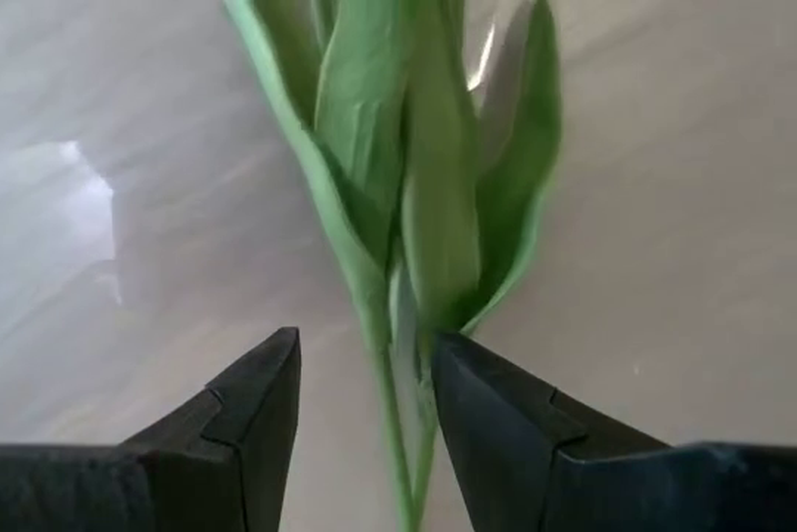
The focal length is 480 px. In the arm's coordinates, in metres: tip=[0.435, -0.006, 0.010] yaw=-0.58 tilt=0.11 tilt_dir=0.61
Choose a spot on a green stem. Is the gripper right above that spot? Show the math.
Green stem: pixel (396, 432)
Spot straight below the gripper: (369, 345)
Offset right in the picture ≈ 0.009 m
Offset up in the picture ≈ -0.028 m
Picture right, in the arm's axes = (cos(yaw), sin(yaw)) = (cos(-0.58), sin(-0.58)) = (0.836, -0.548)
Picture up, in the arm's axes = (-sin(yaw), cos(yaw)) = (0.548, 0.836)
Move = offset right × picture right + offset up × picture up = 0.009 × (0.836, -0.548) + (-0.028) × (0.548, 0.836) = (-0.008, -0.028) m
Target = tip + move = (0.435, -0.006) + (-0.008, -0.028) = (0.427, -0.034) m
Length of the move = √((-0.008)² + (-0.028)²) = 0.029 m
Lined up (within 0.02 m)? 0.029 ≥ 0.02, so no
